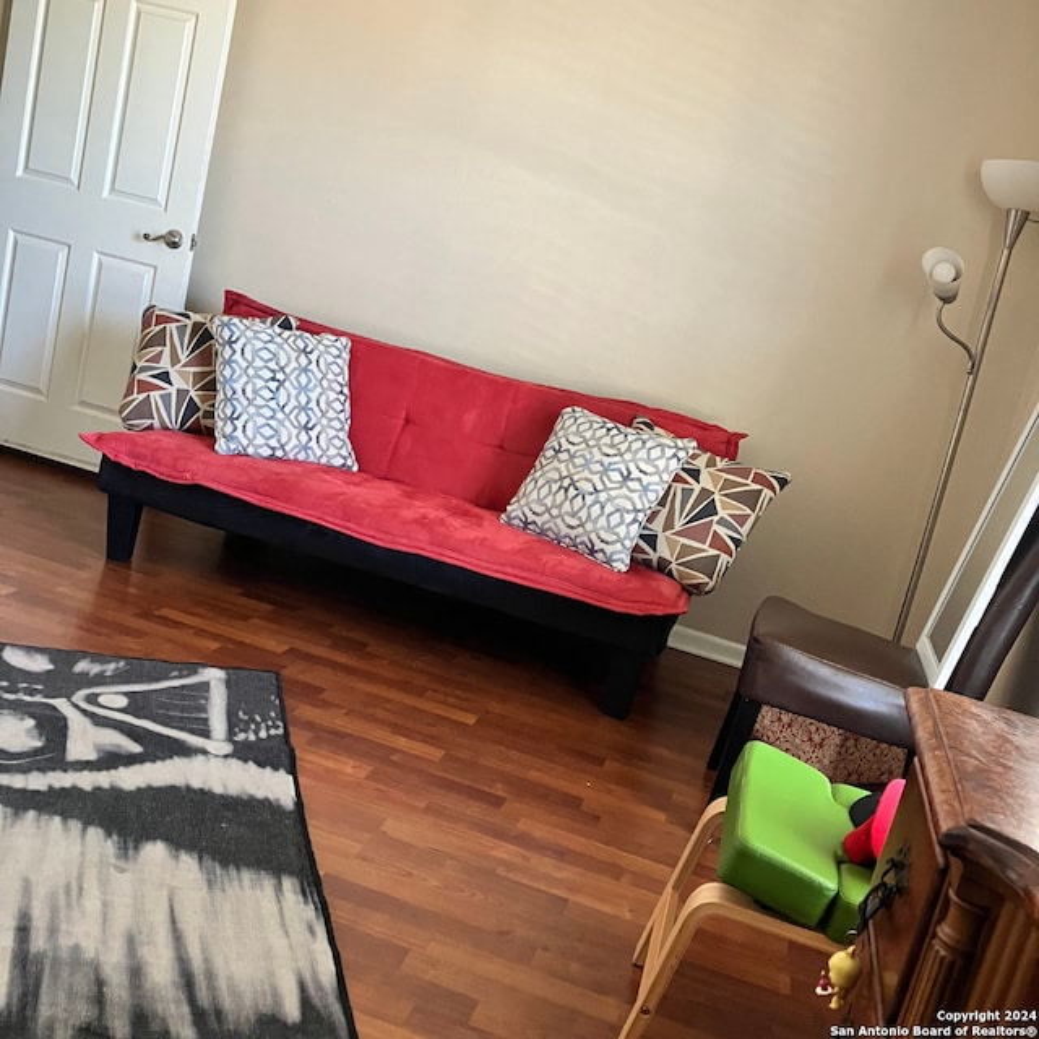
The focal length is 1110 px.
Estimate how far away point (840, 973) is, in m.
1.174
